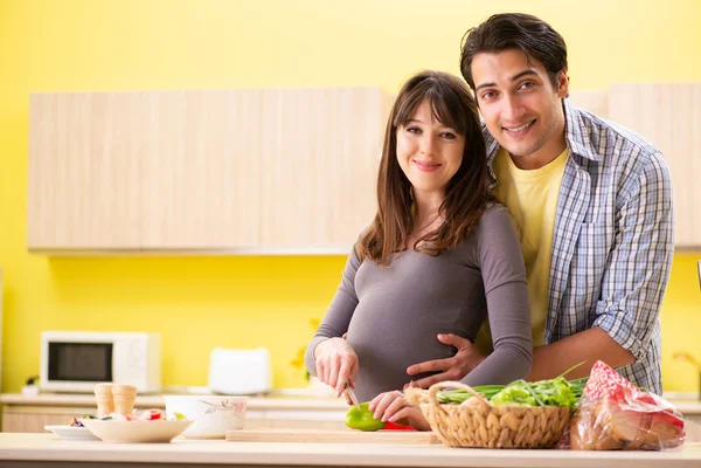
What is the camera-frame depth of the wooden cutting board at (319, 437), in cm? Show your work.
Edges: (226, 435), (436, 437)
Actual size parallel to the image plane: about 33.5 cm
Apparent size = sqrt((436 - 226)^2 + (437 - 435)^2) = 210 px
Focal length: about 1440 px
Depth = focal length * actual size / apparent size = 1440 * 33.5 / 210 = 229.7 cm
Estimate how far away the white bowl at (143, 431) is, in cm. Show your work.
Edges: (84, 426), (189, 426)
Actual size parallel to the image plane: about 15.9 cm
Apparent size = 189 - 84 = 105 px
Depth = focal length * actual size / apparent size = 1440 * 15.9 / 105 = 218.1 cm
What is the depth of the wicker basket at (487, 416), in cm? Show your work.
Edges: (405, 393), (566, 430)
Actual size parallel to the image plane: about 25.0 cm
Apparent size = sqrt((566 - 405)^2 + (430 - 393)^2) = 165 px
Depth = focal length * actual size / apparent size = 1440 * 25.0 / 165 = 218.2 cm
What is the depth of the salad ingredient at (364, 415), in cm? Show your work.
Edges: (344, 422), (384, 423)
Actual size parallel to the image plane: about 6.8 cm
Apparent size = sqrt((384 - 344)^2 + (423 - 422)^2) = 40 px
Depth = focal length * actual size / apparent size = 1440 * 6.8 / 40 = 244.8 cm
